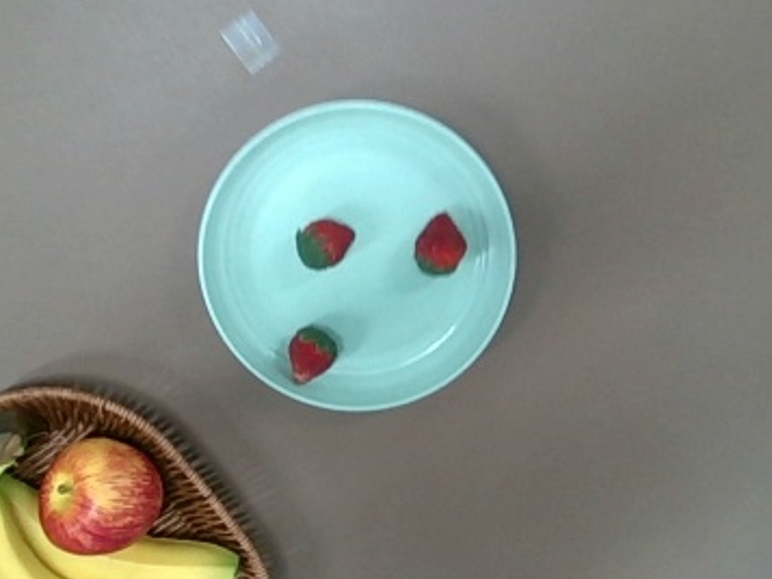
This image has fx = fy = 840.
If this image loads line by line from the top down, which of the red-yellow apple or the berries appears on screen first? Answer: the berries
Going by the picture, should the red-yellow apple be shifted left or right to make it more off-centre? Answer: left
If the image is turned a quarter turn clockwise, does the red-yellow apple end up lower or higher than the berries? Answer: higher
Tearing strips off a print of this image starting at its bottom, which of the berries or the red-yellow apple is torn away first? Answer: the red-yellow apple
